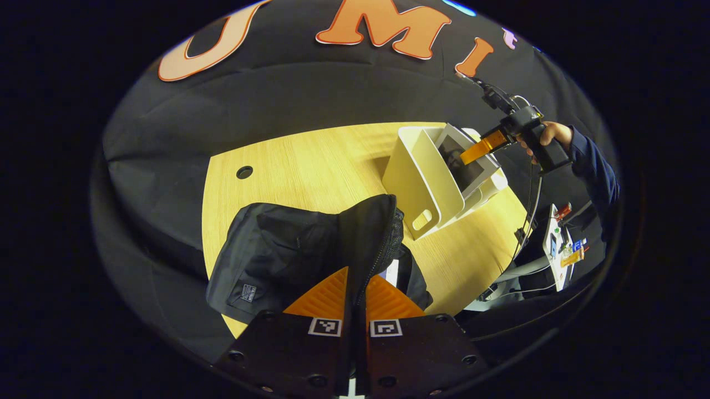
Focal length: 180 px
**Tell me how far it is between pixel (280, 238) and pixel (364, 293). [centimeters] Number only.**
28.1

**What depth does the camera see pixel (364, 293) at in centimeters? Number only.**
9.9

**Is the separation between pixel (444, 199) and the camera under 30 centimetres?**
No.

